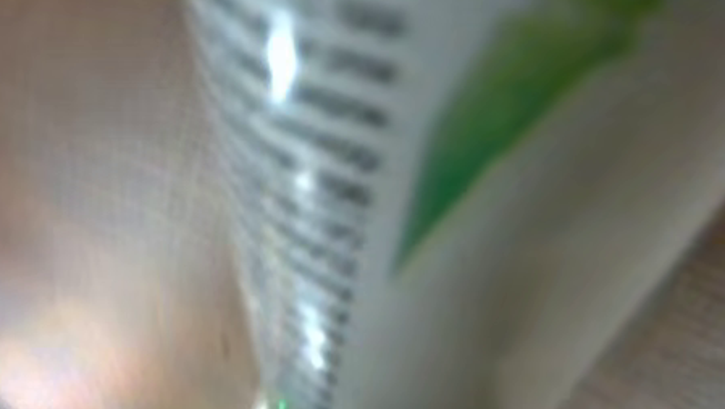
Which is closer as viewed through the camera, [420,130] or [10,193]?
[420,130]

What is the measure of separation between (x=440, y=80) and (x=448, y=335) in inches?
1.54

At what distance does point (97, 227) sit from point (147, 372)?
6.2 cm

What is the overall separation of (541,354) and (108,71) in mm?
117

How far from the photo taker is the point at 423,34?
0.218 ft

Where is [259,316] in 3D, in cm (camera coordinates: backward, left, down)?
(-13.5, 2.7, 2.9)

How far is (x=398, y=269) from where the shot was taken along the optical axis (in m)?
0.079

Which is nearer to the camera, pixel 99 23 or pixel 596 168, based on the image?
pixel 596 168

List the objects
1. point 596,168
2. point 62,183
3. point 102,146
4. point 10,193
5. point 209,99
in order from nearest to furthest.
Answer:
1. point 596,168
2. point 209,99
3. point 102,146
4. point 62,183
5. point 10,193

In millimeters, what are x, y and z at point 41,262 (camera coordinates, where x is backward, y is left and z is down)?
(-213, 133, 24)

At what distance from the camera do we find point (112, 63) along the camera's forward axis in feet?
0.420

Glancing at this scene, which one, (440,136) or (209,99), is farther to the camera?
(209,99)

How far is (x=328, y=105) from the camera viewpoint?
0.075 metres

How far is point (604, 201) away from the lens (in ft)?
0.229

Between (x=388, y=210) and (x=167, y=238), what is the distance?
9.2 cm

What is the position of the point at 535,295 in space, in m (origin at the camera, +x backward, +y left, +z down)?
(-0.079, -0.026, 0.014)

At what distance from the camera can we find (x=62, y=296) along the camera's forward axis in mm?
216

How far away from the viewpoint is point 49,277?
0.704 feet

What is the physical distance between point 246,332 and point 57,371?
0.597 ft

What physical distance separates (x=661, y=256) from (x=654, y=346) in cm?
1.6

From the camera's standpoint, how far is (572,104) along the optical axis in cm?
6.5

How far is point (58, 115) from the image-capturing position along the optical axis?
0.154 meters

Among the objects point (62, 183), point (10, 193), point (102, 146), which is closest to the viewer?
point (102, 146)
